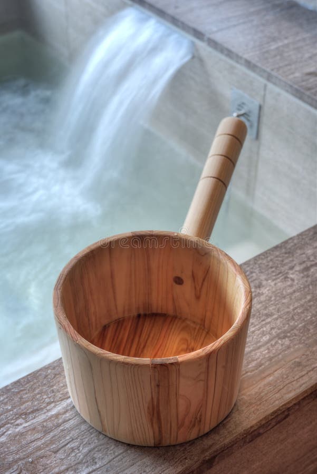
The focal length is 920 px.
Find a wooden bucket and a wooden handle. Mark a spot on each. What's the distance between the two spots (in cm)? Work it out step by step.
Wooden bucket: pixel (159, 320), depth ≈ 91.0 cm
Wooden handle: pixel (215, 178), depth ≈ 93.0 cm
Offset in the image plane ≈ 15.3 cm
Depth offset = 93.0 - 91.0 = 2.0 cm
Total distance = √(offset in the image plane² + depth offset²) = √(15.3² + 2.0²) = 15.4 cm
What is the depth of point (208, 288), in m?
0.862
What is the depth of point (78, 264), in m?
0.826
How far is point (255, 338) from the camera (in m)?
0.942
